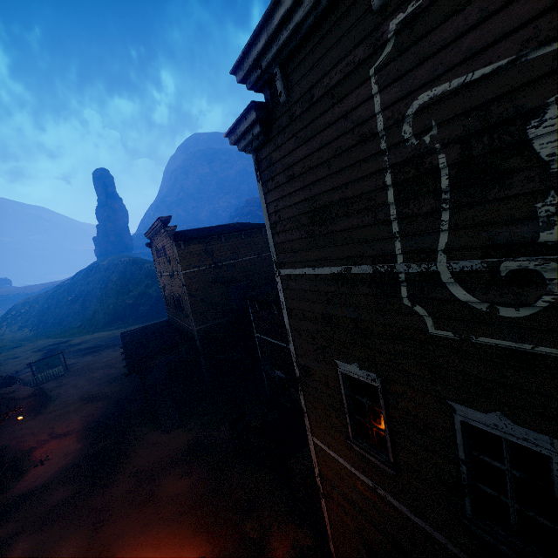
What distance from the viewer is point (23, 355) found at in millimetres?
45469

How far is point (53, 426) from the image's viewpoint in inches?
787

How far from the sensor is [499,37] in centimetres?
230

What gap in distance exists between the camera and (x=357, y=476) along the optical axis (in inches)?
214

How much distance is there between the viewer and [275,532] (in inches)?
378

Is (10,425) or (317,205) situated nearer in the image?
(317,205)

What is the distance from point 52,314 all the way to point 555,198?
87.4m

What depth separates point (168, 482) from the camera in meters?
12.7

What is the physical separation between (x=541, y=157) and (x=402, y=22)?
6.49 feet

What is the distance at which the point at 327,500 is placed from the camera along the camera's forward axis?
6.69 m

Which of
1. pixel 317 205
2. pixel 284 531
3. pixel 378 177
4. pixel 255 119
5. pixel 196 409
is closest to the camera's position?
pixel 378 177

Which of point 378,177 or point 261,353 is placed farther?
point 261,353

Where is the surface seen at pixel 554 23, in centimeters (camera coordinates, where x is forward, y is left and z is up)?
(204, -202, 187)

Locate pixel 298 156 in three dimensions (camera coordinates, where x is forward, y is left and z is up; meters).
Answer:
(4.70, -0.33, 2.06)

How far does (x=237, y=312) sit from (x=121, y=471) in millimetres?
11591

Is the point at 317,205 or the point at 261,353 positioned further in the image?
the point at 261,353

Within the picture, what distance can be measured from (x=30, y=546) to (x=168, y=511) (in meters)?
5.42

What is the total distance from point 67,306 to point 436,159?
8426 cm

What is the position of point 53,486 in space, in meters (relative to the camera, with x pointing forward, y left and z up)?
(13.94, 11.26, -10.39)

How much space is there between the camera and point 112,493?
501 inches

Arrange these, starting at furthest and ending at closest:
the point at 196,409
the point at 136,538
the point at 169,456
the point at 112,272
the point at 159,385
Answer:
the point at 112,272 > the point at 159,385 > the point at 196,409 > the point at 169,456 > the point at 136,538

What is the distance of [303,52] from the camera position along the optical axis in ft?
13.4

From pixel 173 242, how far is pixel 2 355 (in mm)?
54055
